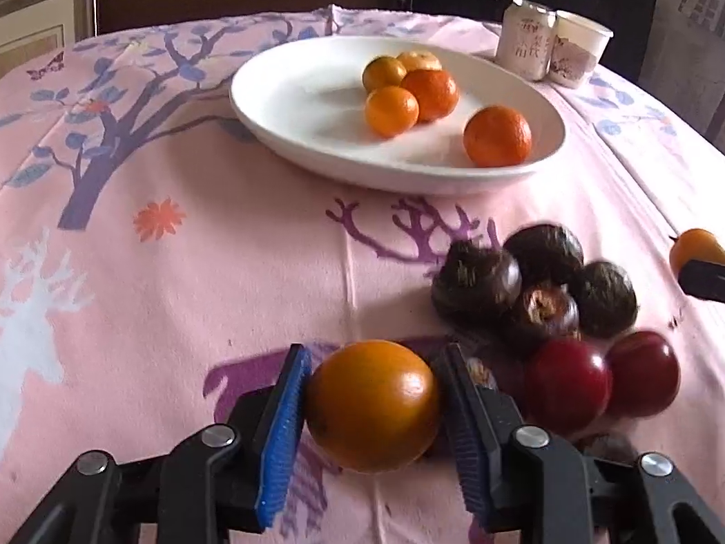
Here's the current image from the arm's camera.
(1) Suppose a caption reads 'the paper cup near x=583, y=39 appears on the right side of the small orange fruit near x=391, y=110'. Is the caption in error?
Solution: no
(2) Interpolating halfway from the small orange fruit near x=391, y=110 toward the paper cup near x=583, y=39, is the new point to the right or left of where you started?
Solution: right
